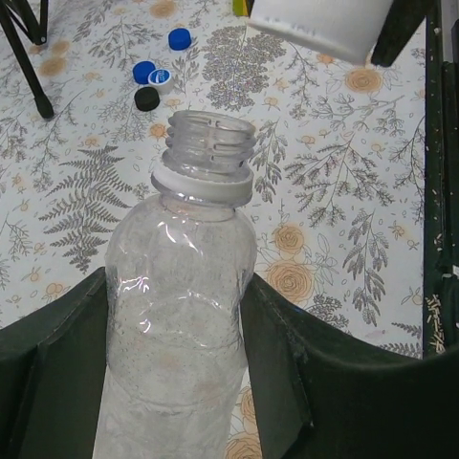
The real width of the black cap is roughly 29 millimeters.
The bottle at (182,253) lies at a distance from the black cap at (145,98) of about 373 millimeters.
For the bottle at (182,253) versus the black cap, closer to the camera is the bottle.
